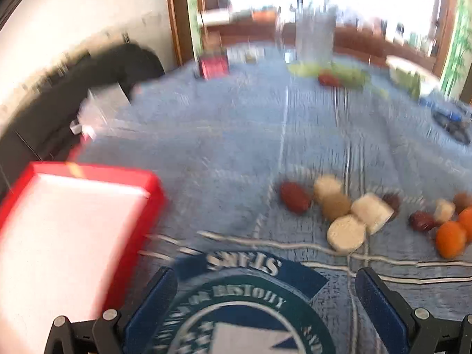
1. Is the dark fruit at (295, 197) narrow enough to fit in the gripper, which opens to 0.85 cm?
[A] No
[B] Yes
A
2. Should the pale textured fruit at (347, 232) be slid right or left to be centred horizontally, assuming the camera doesn't move?
[A] left
[B] right
A
3. Hey, how would you shift the pale textured fruit at (347, 232) so it ends up where the dark fruit at (295, 197) is? Use the camera's left/right, up/down and forward/back.
[A] right 3 cm; down 2 cm; forward 2 cm
[B] right 3 cm; up 2 cm; forward 2 cm
[C] left 3 cm; down 2 cm; forward 2 cm
[D] left 3 cm; up 2 cm; forward 2 cm
D
